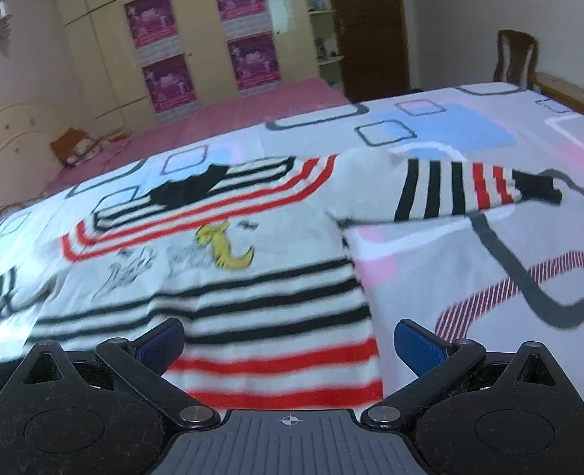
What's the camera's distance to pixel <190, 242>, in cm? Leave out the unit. 39.4
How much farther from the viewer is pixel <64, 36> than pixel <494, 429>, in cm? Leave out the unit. 168.8
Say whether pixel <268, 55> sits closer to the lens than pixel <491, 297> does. no
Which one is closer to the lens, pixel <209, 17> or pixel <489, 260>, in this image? pixel <489, 260>
